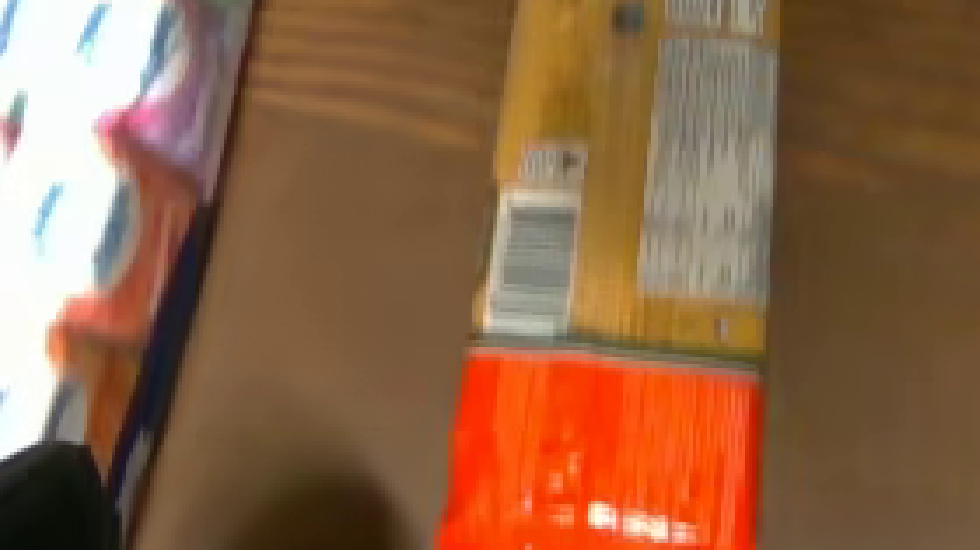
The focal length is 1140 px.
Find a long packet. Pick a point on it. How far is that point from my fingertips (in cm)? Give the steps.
Where the fingertips would meet: at (642, 513), depth ≈ 9.5 cm
Long packet: at (610, 404), depth ≈ 32.5 cm
Forward = object depth - fingertip depth = 32.5 - 9.5 = 23.0 cm
Right of the fingertips ≈ -1.1 cm
Down from the fingertips ≈ 5.0 cm
Straight-line distance = √(forward² + right² + down²) = √(23.0² + (-1.1)² + 5.0²) = 23.6 cm
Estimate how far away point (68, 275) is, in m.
0.305
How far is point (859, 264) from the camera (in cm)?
36.8
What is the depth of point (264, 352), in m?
0.365
